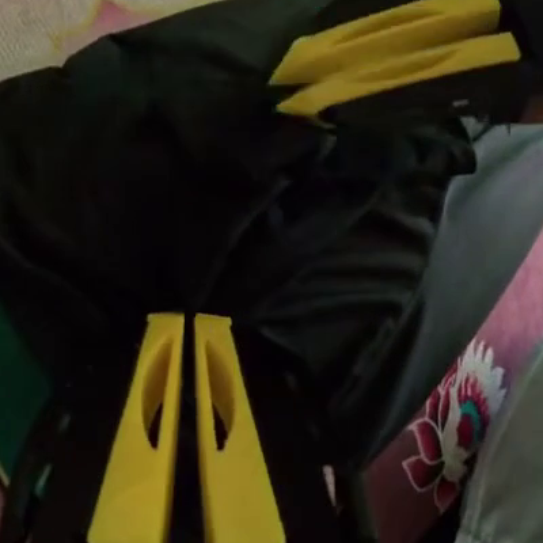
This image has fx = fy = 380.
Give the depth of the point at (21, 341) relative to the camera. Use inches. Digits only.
5.6
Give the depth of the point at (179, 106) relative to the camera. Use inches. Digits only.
6.7
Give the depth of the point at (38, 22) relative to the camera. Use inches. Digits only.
5.9
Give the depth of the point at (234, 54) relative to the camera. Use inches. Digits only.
7.3
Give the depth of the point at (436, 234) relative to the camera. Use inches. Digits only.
9.9
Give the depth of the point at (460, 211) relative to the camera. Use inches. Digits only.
10.7
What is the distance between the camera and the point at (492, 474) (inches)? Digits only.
9.8
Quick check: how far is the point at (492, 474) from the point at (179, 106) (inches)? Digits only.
12.9
